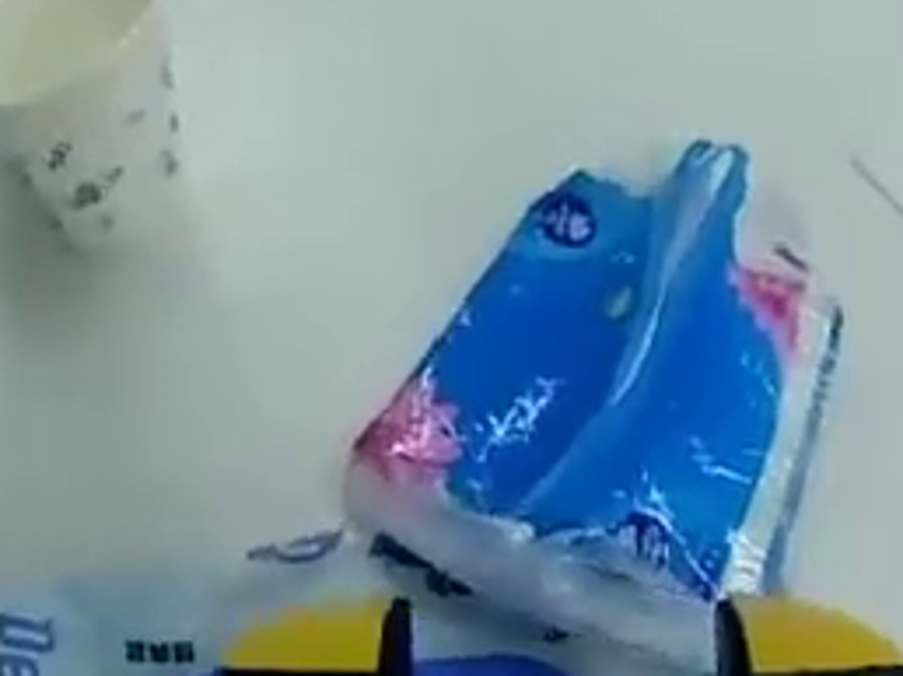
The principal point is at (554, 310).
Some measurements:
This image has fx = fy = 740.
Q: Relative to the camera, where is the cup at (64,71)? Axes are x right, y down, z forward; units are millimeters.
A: [-134, -58, 161]
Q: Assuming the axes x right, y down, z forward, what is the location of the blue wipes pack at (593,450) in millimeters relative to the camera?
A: [7, 36, 158]
